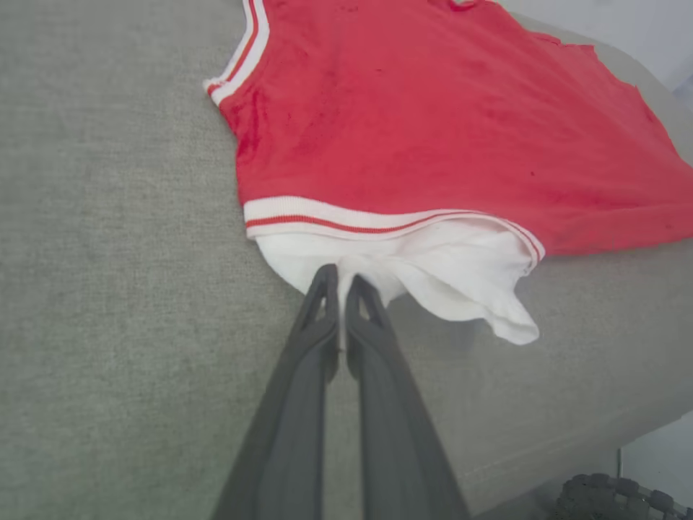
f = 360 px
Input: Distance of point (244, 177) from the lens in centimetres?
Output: Roughly 17.6 cm from the viewpoint.
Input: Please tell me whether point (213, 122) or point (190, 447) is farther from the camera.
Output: Point (213, 122), by depth.
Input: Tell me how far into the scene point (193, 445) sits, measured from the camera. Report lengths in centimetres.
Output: Point (193, 445) sits about 13.6 cm away.
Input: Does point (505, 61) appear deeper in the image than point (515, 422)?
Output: yes
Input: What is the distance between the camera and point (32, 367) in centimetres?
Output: Around 12.8 cm.
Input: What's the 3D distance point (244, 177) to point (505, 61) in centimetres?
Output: It comes to 28.2 cm.
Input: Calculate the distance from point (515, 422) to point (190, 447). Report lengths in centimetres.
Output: About 15.2 cm apart.
